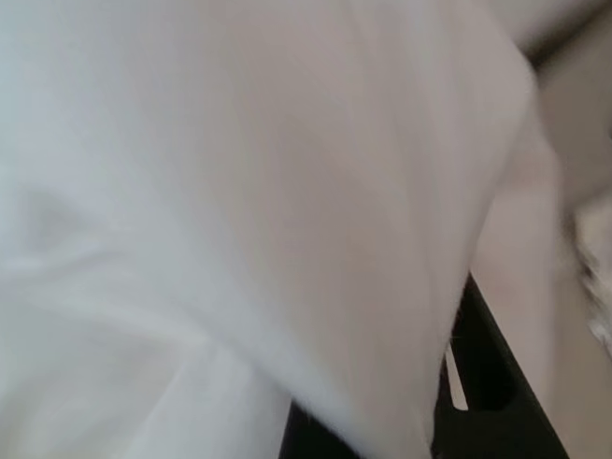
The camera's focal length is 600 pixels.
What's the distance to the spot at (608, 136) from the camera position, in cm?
59.7
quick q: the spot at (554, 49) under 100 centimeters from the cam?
Yes
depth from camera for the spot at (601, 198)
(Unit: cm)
57.3
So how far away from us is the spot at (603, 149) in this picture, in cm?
59.1
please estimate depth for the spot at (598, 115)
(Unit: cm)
59.7
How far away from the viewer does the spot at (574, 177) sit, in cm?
56.6
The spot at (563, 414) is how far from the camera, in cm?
50.6
